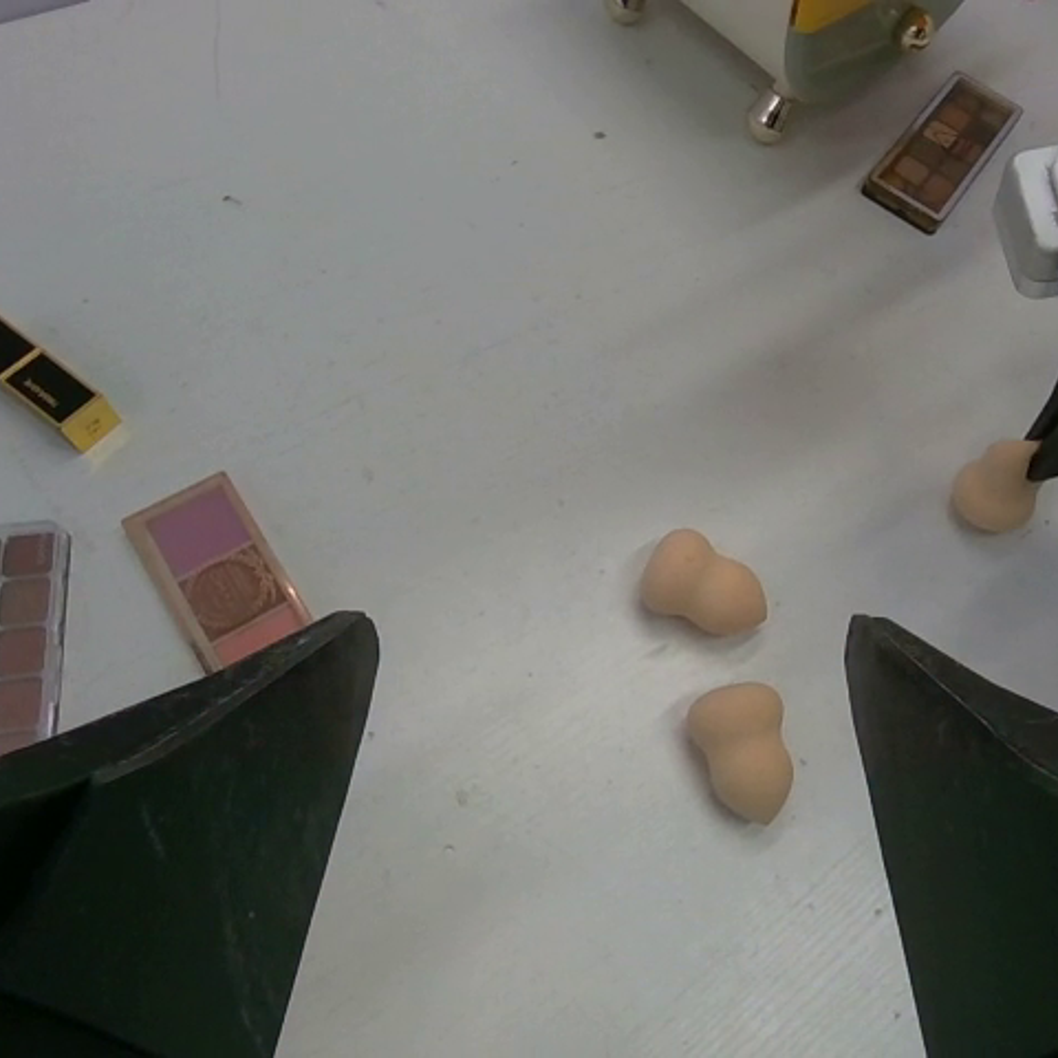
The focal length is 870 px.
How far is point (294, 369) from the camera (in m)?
0.413
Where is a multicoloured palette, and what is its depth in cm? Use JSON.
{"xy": [5, 567], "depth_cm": 35.3}
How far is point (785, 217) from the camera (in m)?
0.497
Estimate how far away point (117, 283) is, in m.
0.418
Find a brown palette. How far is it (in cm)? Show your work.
Location: (951, 142)
Endpoints: (911, 128), (975, 175)
Size in pixels = √((975 - 911)² + (175 - 128)²) = 79 px
True size ≈ 4.9 cm
Distance = focal length × true size / size in pixels = 870 × 4.9 / 79 = 54.0 cm
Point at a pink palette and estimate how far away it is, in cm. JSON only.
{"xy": [230, 596], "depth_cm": 36.1}
